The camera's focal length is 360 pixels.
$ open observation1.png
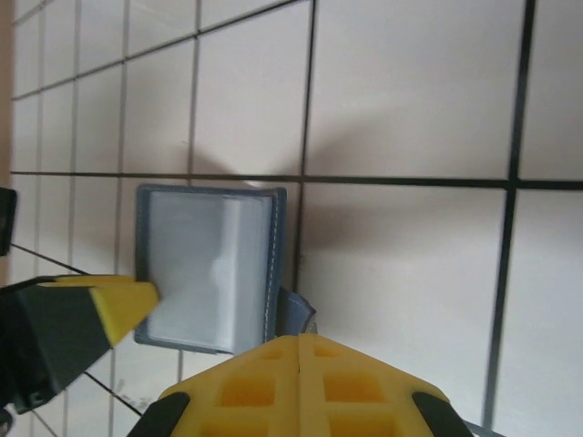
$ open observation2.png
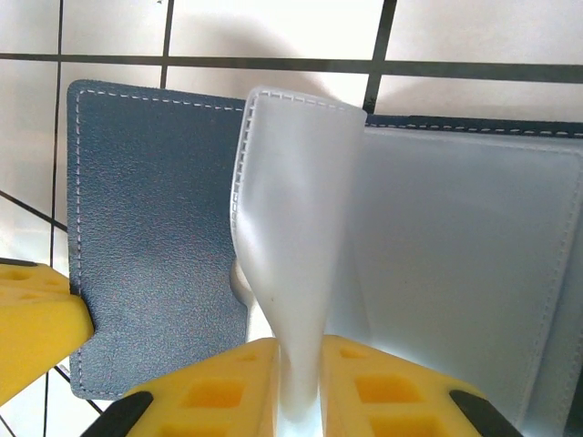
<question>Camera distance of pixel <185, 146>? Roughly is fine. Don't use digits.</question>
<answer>ten centimetres</answer>
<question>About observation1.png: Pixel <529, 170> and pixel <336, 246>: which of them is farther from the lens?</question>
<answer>pixel <336, 246></answer>
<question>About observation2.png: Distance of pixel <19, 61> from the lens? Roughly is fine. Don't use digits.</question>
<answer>twenty-four centimetres</answer>
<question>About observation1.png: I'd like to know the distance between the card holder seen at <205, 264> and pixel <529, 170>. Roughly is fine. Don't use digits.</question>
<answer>seventeen centimetres</answer>
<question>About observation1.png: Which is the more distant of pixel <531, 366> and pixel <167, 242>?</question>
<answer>pixel <167, 242></answer>
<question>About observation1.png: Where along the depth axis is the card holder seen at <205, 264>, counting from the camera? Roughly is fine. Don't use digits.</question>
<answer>twenty-two centimetres</answer>
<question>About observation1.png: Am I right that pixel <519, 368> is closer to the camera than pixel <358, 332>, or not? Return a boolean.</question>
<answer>true</answer>
